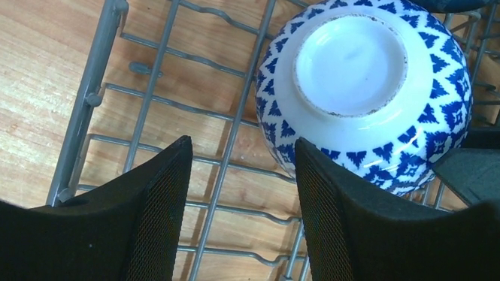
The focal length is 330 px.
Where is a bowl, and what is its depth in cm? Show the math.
Location: (362, 80)
Opposite edges: (258, 71), (470, 107)
Span in pixels = √((470 - 258)² + (107 - 71)²) = 215 px
Real span ≈ 10.2 cm
Depth = focal length · real span / span in pixels = 330 · 10.2 / 215 = 15.7 cm
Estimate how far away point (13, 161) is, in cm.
17.0
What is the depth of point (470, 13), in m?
0.272
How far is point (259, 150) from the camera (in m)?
0.221
